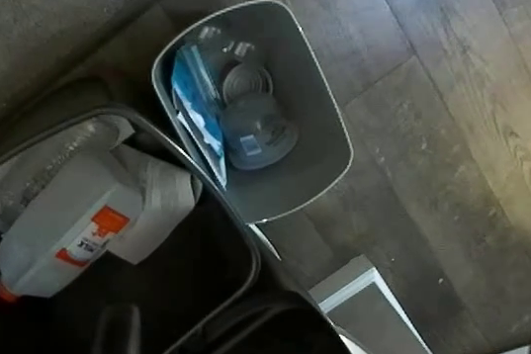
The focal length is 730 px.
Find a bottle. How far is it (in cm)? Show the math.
Location: (88, 204)
Endpoints: (31, 202), (92, 261)
Size in the image = sqrt((92 - 31)**2 + (261 - 202)**2) = 85 px
True size ~ 11.9 cm
Distance from the camera = focal length * true size / size in the image = 730 * 11.9 / 85 = 102.2 cm
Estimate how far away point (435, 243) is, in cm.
140.7
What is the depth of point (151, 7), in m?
1.166
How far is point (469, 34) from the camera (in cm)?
125.6
